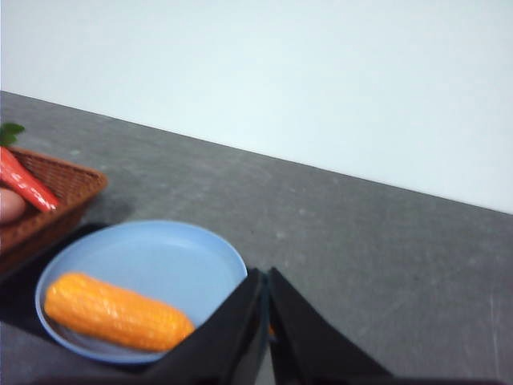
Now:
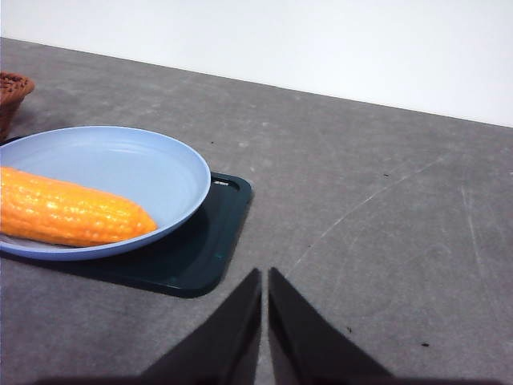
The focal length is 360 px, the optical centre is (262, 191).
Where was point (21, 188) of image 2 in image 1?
[91, 297]
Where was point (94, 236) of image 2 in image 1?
[147, 344]
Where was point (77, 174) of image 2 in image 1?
[135, 266]
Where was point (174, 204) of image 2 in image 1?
[214, 305]
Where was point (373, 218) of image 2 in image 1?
[398, 330]
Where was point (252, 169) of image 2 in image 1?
[287, 265]
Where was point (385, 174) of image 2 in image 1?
[415, 277]
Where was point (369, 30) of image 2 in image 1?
[406, 124]
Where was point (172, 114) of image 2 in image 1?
[219, 198]
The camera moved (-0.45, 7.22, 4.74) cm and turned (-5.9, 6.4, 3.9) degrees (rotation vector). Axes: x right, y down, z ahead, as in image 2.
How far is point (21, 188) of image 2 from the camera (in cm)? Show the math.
Match in image 1: (91, 297)
Lens distortion: small
With the camera's turn undone = (91, 297) rotated by (5.9, -6.4, -3.9) degrees = (51, 276)
Disparity in y = 276 - 188 = 88 px
Pixels from centre = 276 - 191 = 85 px
Depth = (focal length · move down - pixels from centre · move ahead) / disparity = (360 · 7.22 - 85 · 4.74) / 88 = (2599.2 - 402.9) / 88 = 2196.3 / 88 = 25.0 cm
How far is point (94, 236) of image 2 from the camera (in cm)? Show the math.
Match in image 1: (147, 344)
Lens distortion: small
With the camera's turn undone = (147, 344) rotated by (5.9, -6.4, -3.9) degrees = (116, 316)
Disparity in y = 316 - 236 = 80 px
Pixels from centre = 316 - 191 = 125 px
Depth = (focal length · move down - pixels from centre · move ahead) / disparity = (360 · 7.22 - 125 · 4.74) / 80 = (2599.2 - 592.5) / 80 = 2006.7 / 80 = 25.1 cm
